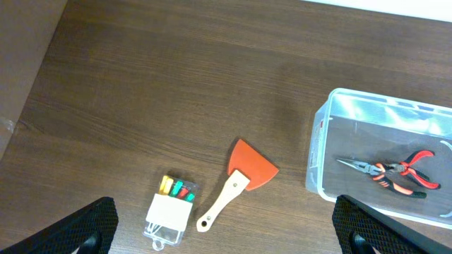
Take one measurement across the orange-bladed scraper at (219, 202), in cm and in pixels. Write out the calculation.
Actual span ~ 17.8 cm
Endpoints: (198, 230), (259, 154)
Span in the image = sqrt((259 - 198)**2 + (230 - 154)**2) = 97 px
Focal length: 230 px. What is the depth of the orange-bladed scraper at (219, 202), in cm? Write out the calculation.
Distance = focal length * actual span / span in the image = 230 * 17.8 / 97 = 42.2 cm
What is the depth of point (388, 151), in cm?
45.2
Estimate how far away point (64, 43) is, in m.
0.525
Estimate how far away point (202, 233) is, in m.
0.421
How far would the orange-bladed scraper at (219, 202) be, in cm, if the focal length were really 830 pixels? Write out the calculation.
Distance = focal length * actual span / span in the image = 830 * 17.8 / 97 = 152.3 cm
